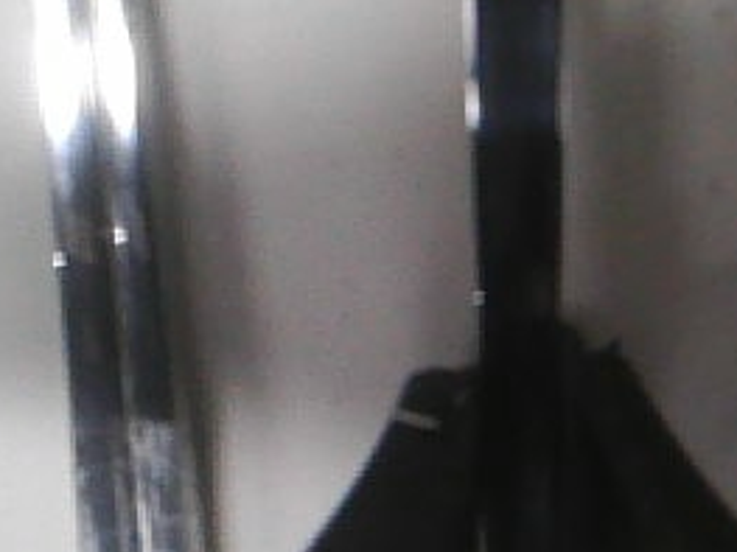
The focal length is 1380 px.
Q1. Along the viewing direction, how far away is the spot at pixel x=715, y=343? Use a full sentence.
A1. Relative to the camera, the spot at pixel x=715, y=343 sits at a depth of 12.3 cm.

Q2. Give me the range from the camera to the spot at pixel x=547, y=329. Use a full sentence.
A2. Judging by eye, the spot at pixel x=547, y=329 is 12.0 cm from the camera.

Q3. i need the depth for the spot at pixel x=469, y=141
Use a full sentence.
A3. The depth of the spot at pixel x=469, y=141 is 11.6 cm.

